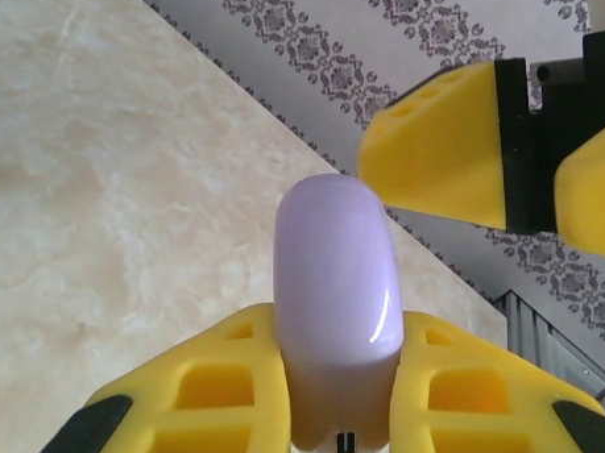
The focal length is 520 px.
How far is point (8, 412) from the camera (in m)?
0.266
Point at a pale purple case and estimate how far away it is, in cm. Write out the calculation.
Location: (338, 294)
Edge pixels: (276, 318), (402, 318)
Apparent span = 402 − 276 = 126 px
True span ≈ 1.9 cm
Depth = focal length × true span ÷ apparent span = 520 × 1.9 ÷ 126 = 7.8 cm
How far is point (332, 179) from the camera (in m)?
0.089
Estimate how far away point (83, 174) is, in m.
0.405
